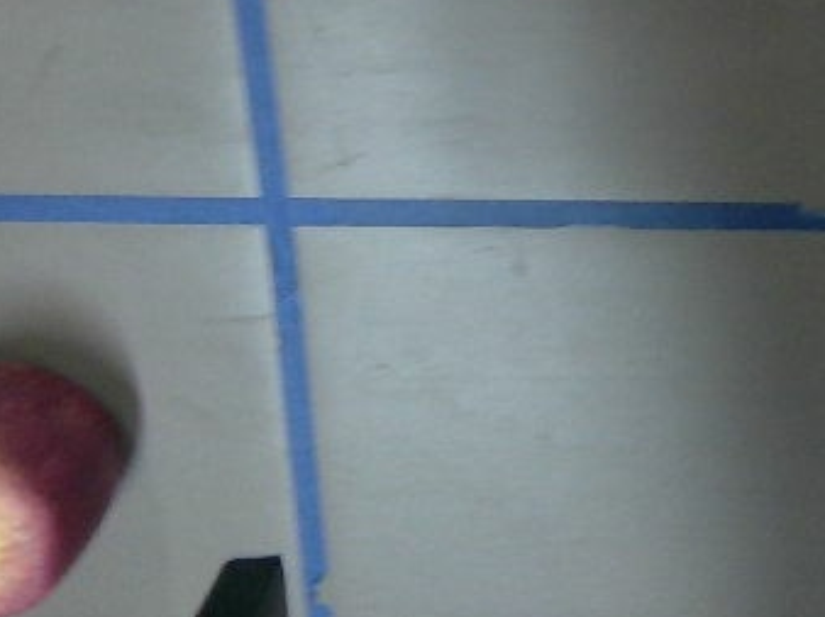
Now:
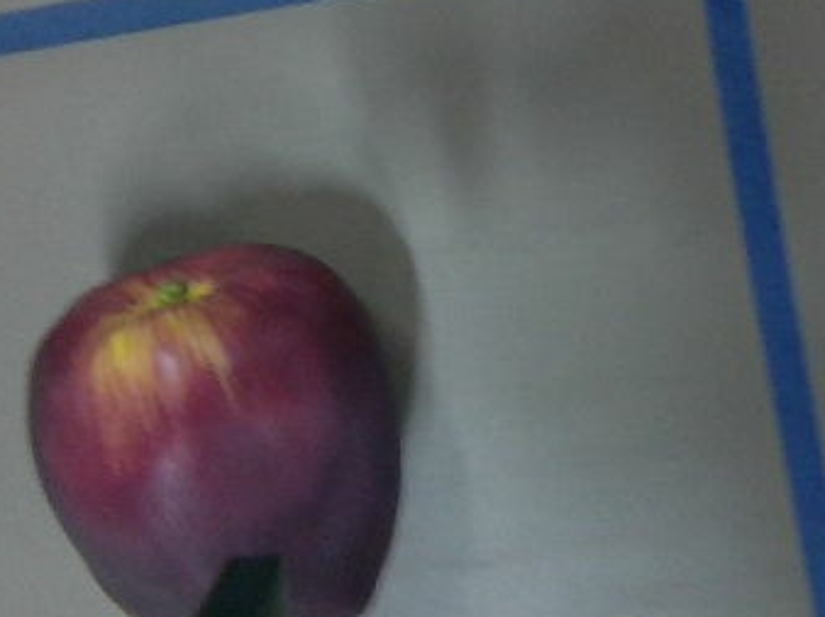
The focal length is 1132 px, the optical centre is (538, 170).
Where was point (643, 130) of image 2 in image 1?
out of view
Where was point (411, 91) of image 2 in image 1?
out of view
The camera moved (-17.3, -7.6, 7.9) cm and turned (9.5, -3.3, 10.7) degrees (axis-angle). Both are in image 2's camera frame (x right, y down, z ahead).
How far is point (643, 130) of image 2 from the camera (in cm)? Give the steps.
Same point in image 1: out of view, so can't triangulate
Estimated depth ≈ 26.8 cm
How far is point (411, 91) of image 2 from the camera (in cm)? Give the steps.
Same point in image 1: out of view, so can't triangulate
Estimated depth ≈ 26.8 cm
